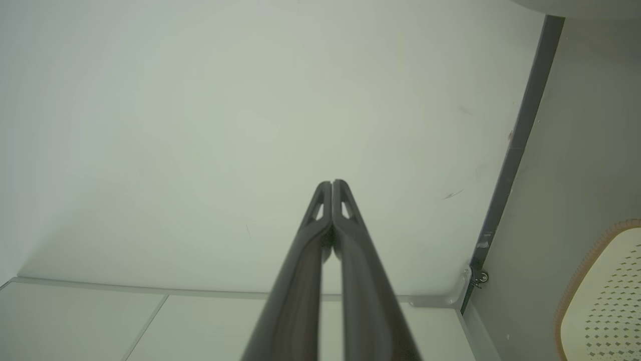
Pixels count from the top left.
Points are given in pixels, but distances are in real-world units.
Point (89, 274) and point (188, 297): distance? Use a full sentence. The real-world distance between point (89, 274) and point (188, 297) is approximately 17.9 in.
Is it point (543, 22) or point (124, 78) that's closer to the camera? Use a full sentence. For point (543, 22) versus point (124, 78), closer to the camera is point (543, 22).
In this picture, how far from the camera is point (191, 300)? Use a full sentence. The range from the camera to point (191, 300) is 39.4 in.
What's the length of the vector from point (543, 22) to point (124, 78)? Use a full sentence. From point (543, 22) to point (124, 78) it is 42.2 in.
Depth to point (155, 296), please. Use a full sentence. From where the picture was taken, point (155, 296) is about 39.3 in away.
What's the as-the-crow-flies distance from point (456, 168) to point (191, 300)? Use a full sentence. The estimated distance from point (191, 300) to point (456, 168) is 43.5 in.
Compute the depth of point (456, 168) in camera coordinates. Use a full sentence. Measured from the camera, point (456, 168) is 29.7 in away.
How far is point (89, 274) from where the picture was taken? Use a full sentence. Point (89, 274) is at a depth of 40.5 in.
